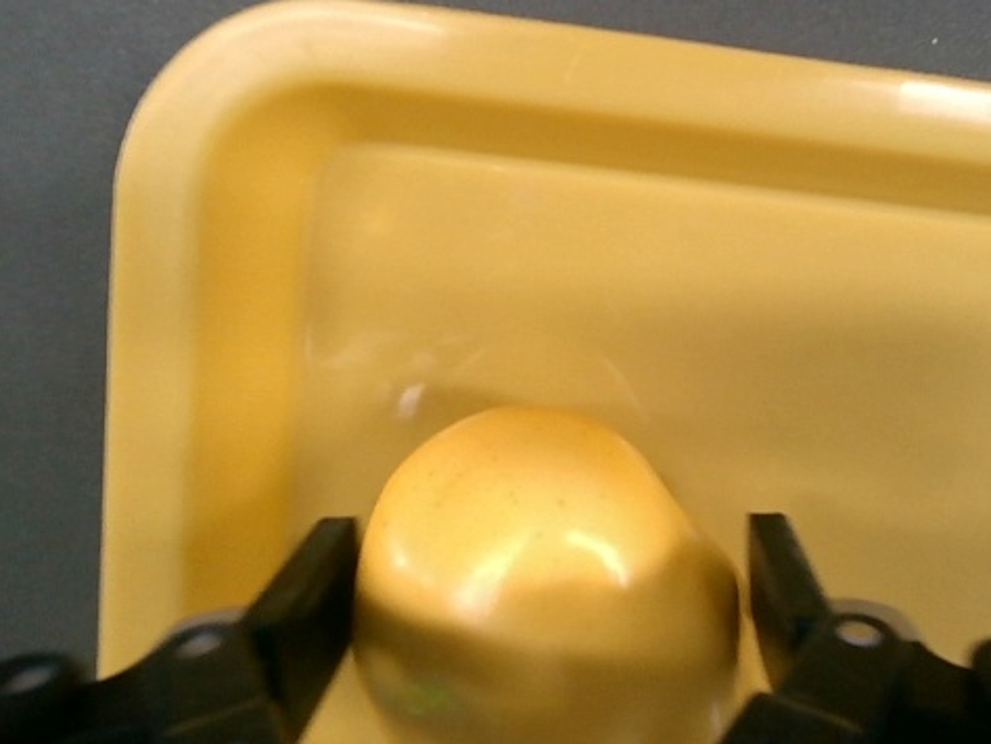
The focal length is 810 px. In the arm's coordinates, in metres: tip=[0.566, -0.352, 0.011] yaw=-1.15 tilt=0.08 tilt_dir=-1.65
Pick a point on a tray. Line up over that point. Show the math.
Tray: at (946, 322)
Going straight down, the gripper lands at: (555, 580)
Error right in the image ≈ 0.088 m
Error up in the image ≈ 0.047 m
Image right, in the arm's axes = (cos(yaw), sin(yaw)) = (cos(-1.15), sin(-1.15)) = (0.408, -0.913)
Image up, in the arm's axes = (-sin(yaw), cos(yaw)) = (0.913, 0.408)
Move = error right × image right + error up × image up = 0.088 × (0.408, -0.913) + 0.047 × (0.913, 0.408) = (0.079, -0.061) m
Goal = tip + move = (0.566, -0.352) + (0.079, -0.061) = (0.645, -0.413) m
Length of the move = √(0.079² + (-0.061)²) = 0.100 m
Already lined up (within 0.02 m)? 0.100 ≥ 0.02, so no
